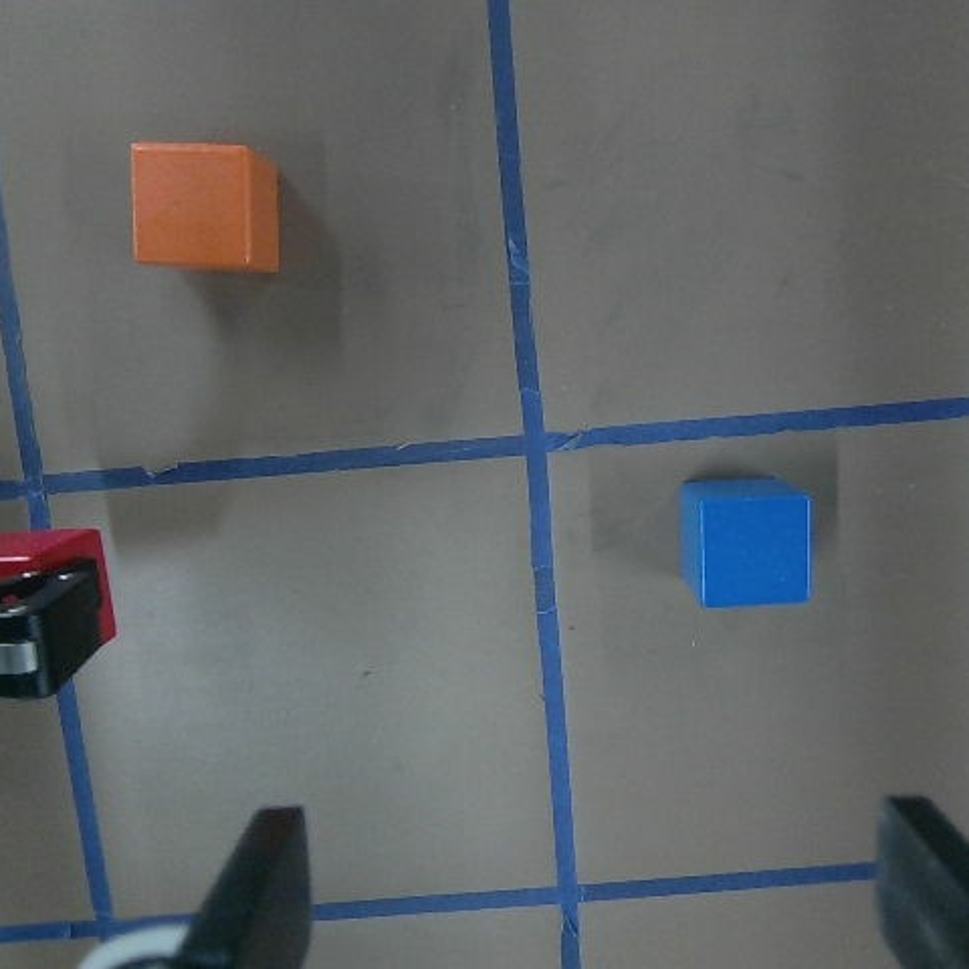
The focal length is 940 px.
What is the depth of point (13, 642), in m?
0.323
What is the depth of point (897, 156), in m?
0.435
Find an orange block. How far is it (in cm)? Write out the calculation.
Pixel: (204, 200)
Edges: (134, 207), (277, 207)
Size in the image = 277 - 134 = 143 px
Actual size ≈ 6.1 cm
Distance from the camera = focal length * actual size / size in the image = 940 * 6.1 / 143 = 40.1 cm
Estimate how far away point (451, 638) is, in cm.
47.3
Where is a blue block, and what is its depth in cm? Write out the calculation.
Pixel: (743, 525)
Edges: (745, 479), (749, 604)
Size in the image = sqrt((749 - 745)^2 + (604 - 479)^2) = 125 px
Actual size ≈ 5.9 cm
Distance from the camera = focal length * actual size / size in the image = 940 * 5.9 / 125 = 44.4 cm
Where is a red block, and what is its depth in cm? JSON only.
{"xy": [13, 554], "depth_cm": 36.2}
